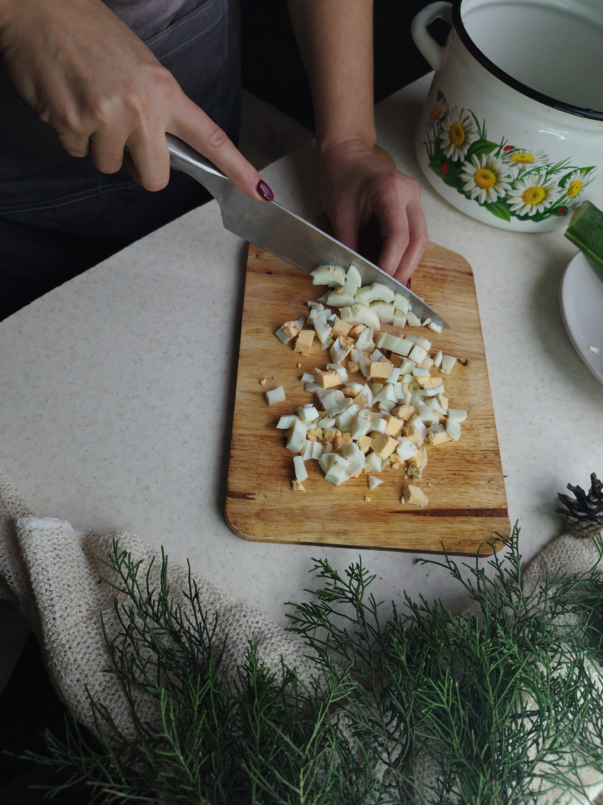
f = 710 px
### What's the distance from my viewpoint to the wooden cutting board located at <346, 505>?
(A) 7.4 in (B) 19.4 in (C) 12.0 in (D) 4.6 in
(B)

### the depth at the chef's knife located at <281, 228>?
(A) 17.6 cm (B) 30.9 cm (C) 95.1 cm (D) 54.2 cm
(D)

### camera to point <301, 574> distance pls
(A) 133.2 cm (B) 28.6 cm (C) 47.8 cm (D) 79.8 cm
(C)

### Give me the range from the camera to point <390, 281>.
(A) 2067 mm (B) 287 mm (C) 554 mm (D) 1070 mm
(C)

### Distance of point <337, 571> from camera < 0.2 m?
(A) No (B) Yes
(A)

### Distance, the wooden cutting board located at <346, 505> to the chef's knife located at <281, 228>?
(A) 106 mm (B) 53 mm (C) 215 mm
(C)

